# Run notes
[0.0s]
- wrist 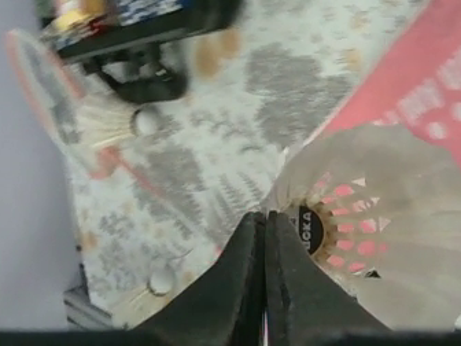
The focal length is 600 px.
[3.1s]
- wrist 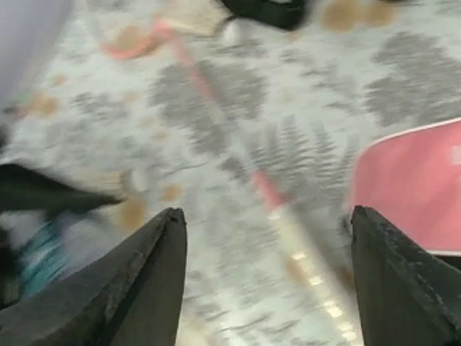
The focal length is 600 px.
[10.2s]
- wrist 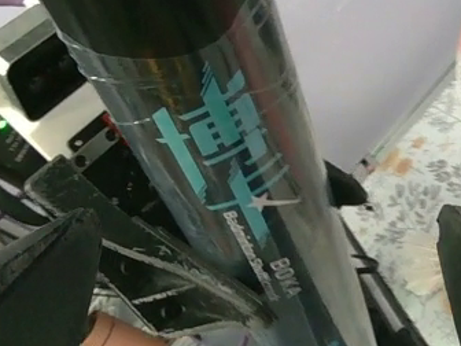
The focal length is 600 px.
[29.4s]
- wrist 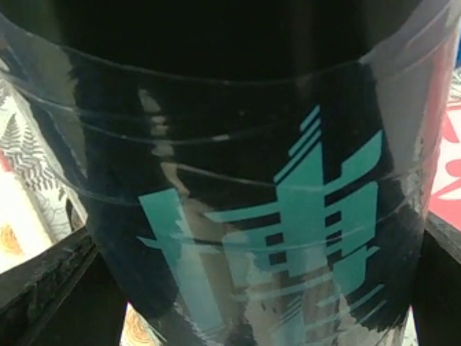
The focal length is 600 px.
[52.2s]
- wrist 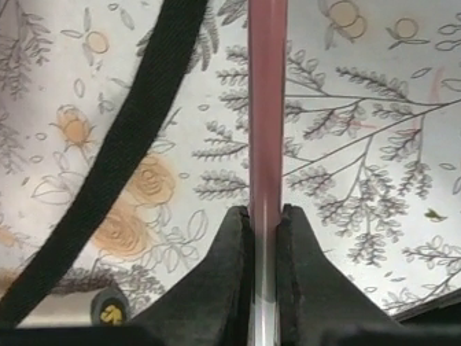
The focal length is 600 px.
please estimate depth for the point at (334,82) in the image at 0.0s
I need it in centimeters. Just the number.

43.5

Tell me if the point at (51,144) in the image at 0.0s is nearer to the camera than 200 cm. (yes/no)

yes

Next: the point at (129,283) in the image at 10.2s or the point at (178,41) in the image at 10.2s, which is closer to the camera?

point at (178,41) in the image at 10.2s

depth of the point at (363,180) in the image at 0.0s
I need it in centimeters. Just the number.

17.2

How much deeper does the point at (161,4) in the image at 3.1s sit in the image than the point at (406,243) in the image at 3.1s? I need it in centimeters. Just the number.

59.2

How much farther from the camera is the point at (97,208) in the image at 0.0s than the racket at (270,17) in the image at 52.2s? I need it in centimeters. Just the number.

72.3

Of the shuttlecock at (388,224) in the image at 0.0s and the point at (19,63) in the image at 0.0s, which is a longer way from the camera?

point at (19,63) in the image at 0.0s

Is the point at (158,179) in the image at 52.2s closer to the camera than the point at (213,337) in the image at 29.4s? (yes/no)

no

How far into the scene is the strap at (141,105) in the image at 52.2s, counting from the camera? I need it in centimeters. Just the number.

24.2

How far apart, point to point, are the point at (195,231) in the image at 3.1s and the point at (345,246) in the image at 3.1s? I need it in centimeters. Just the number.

16.3

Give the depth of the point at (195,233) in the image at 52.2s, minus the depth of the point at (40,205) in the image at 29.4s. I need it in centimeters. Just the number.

-28.1

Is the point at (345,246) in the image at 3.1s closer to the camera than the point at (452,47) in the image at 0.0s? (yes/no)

no

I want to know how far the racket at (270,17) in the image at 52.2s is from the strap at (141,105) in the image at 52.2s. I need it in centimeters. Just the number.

15.0

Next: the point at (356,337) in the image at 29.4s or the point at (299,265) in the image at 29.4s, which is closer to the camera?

point at (299,265) in the image at 29.4s

